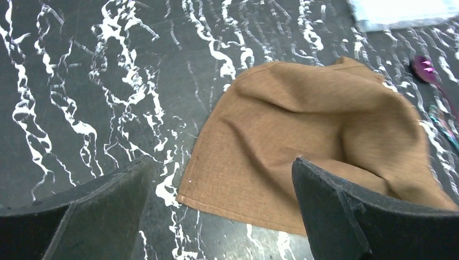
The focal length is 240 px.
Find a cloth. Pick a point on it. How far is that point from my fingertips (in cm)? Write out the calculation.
Where the fingertips would meet: at (221, 160), depth ≈ 14.9 cm
Cloth: at (321, 114), depth ≈ 34.8 cm
Ahead = object depth - fingertip depth = 34.8 - 14.9 = 19.9 cm
Right of the fingertips ≈ 14.5 cm
Down from the fingertips ≈ -4.5 cm
Distance = √(ahead² + right² + down²) = √(19.9² + 14.5² + (-4.5)²) = 25.0 cm
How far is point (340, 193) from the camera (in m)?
0.088
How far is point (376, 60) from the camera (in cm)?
41.7
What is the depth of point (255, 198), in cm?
32.4
